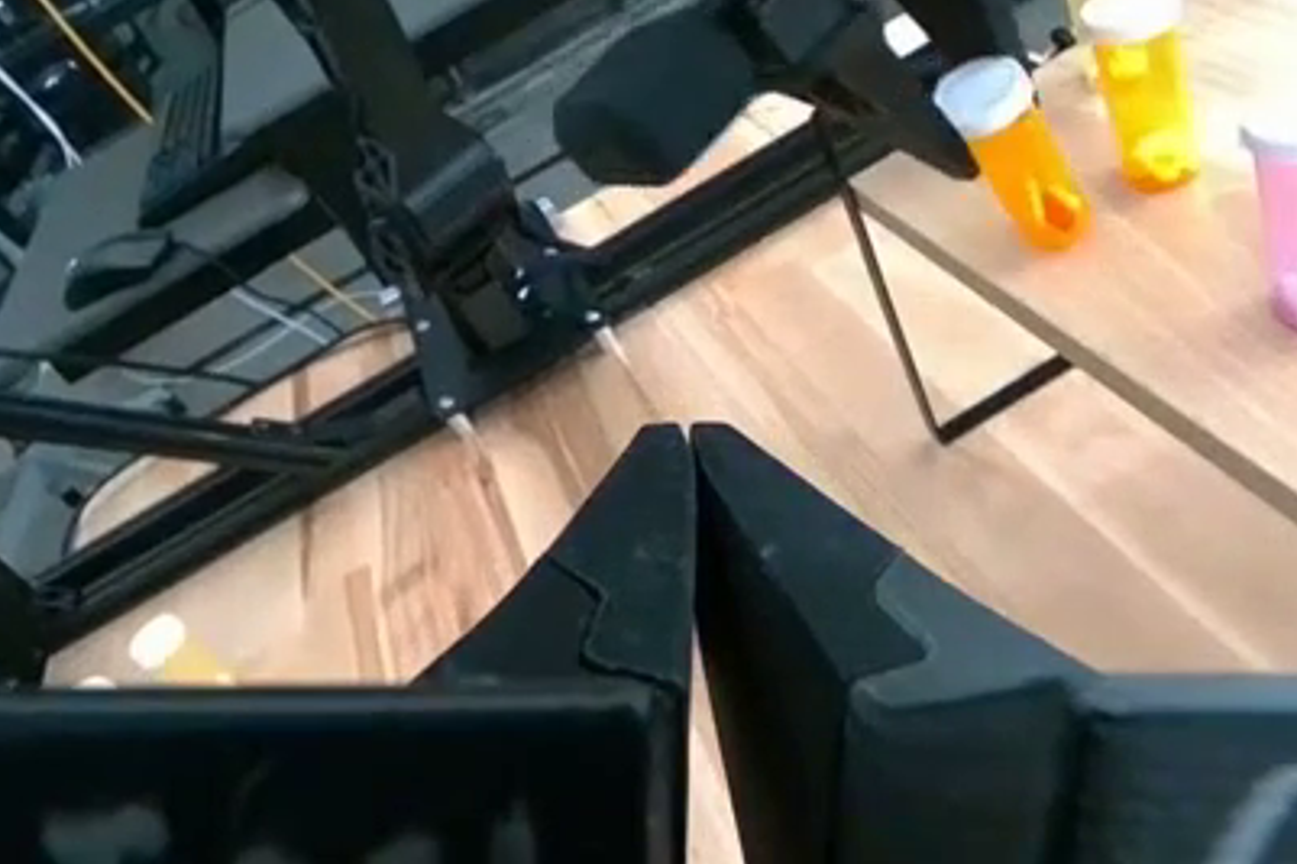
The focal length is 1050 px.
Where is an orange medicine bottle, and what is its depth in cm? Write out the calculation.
Position in the image: (984, 101)
Endpoints: (965, 62), (1075, 237)
Apparent span = √((1075 − 965)² + (237 − 62)²) = 207 px
Physical span ≈ 6.6 cm
Distance from the camera = focal length × physical span ÷ apparent span = 1050 × 6.6 ÷ 207 = 33.5 cm
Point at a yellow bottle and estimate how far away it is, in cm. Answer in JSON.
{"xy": [1136, 11], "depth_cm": 31.3}
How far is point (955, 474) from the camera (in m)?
0.47
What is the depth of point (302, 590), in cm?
60.8
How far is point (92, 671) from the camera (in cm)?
63.5
